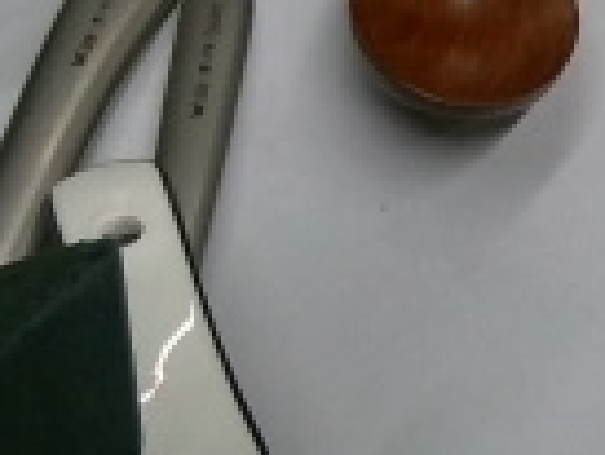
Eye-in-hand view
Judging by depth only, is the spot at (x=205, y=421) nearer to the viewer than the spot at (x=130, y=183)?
yep
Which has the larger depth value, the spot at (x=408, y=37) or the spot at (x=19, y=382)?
the spot at (x=408, y=37)
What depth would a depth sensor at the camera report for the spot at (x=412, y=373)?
14.3 centimeters
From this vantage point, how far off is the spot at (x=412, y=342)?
14.6 centimeters
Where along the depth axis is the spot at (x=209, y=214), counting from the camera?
15.9 centimeters
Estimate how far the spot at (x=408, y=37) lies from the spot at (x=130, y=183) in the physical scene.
5.2 centimeters
